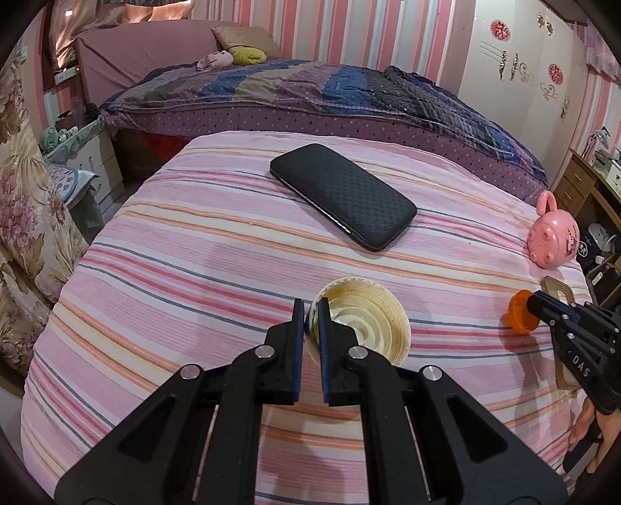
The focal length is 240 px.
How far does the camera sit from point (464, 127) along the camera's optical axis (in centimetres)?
62.3

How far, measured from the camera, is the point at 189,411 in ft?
0.149

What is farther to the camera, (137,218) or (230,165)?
(230,165)

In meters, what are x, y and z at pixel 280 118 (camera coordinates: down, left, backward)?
(-0.414, 0.095, -0.690)

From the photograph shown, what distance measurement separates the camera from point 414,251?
0.206m

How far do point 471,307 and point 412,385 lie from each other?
0.150m

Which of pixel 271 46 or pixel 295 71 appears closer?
pixel 295 71

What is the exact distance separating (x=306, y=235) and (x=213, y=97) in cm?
78.9

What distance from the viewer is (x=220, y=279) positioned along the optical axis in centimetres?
16.5

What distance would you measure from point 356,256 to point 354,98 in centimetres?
67.3

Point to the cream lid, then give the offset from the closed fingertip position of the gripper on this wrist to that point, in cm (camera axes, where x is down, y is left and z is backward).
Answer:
(361,324), offset (0.7, -2.8, 0.7)

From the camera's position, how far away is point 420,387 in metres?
0.057

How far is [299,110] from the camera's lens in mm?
660

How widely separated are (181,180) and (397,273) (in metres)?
0.247

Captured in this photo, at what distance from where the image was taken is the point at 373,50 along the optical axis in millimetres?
1782

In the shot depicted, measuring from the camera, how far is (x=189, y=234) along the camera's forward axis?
7.48 inches

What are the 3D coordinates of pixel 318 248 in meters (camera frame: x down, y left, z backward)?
(0.001, -0.007, -0.196)

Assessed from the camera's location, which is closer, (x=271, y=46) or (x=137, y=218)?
(x=137, y=218)
